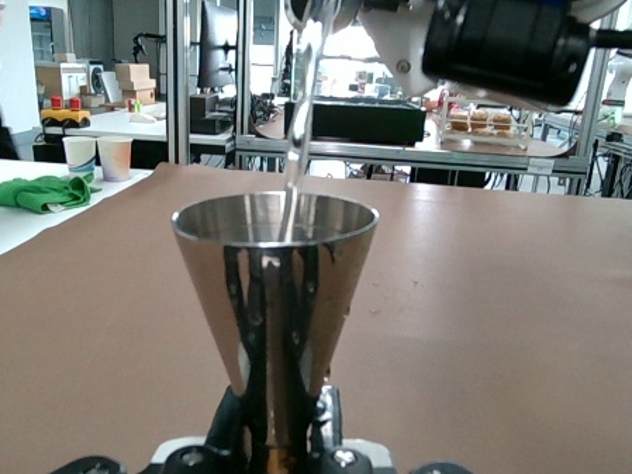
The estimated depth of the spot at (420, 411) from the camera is 42.8 cm.
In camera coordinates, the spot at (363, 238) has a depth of 11.6 cm.
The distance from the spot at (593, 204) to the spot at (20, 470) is 115.2 cm.
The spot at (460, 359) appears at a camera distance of 50.9 cm.
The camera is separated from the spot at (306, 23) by 18.4 cm.
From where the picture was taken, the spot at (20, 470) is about 34.3 cm away.
